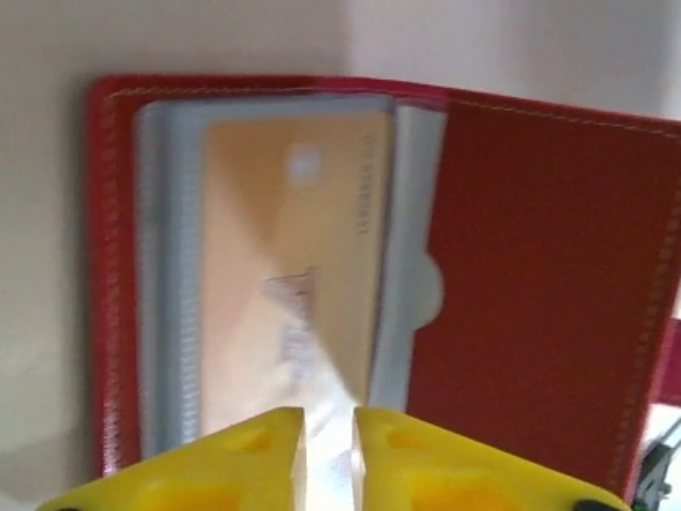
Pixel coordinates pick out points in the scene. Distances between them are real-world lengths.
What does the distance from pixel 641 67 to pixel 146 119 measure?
257 mm

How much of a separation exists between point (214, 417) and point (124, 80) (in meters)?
0.071

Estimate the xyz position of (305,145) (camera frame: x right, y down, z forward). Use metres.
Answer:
(-0.007, -0.023, 0.131)

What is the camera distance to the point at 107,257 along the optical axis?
0.119 m

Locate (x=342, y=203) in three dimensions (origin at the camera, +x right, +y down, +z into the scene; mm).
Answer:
(0, -12, 144)

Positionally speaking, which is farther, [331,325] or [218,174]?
[331,325]

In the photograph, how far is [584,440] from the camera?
14.6cm

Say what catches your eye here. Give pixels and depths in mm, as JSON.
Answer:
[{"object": "gold-orange credit card", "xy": [287, 236], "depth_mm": 135}]

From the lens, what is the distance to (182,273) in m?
0.118

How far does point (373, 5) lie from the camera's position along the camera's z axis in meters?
0.156

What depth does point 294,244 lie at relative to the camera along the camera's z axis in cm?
13.8

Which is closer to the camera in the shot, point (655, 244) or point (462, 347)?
point (655, 244)

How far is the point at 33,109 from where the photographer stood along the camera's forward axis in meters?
0.105

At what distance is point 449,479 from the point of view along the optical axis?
74 mm

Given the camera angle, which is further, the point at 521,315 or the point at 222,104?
the point at 521,315

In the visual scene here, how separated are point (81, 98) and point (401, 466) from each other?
0.083m

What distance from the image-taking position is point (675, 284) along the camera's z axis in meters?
0.127

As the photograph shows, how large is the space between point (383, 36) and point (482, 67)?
50mm
